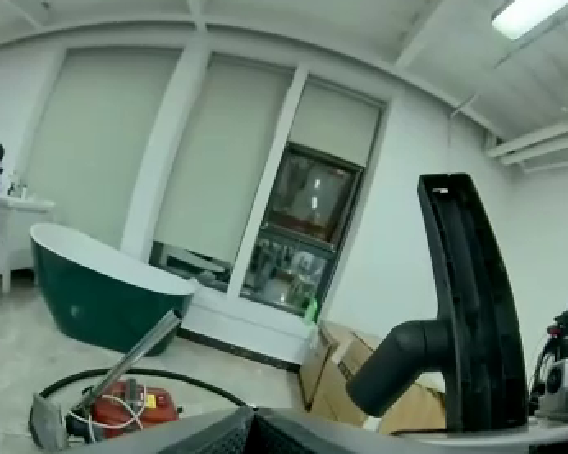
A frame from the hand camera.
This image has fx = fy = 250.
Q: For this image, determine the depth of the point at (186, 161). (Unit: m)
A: 2.1 metres
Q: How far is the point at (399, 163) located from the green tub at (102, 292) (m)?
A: 2.4 metres
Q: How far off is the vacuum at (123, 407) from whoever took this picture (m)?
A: 0.5 metres
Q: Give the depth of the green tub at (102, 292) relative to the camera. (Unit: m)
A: 1.2 metres
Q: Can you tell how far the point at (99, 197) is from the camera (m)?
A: 1.9 metres
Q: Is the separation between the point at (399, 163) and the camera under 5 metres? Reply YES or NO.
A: YES
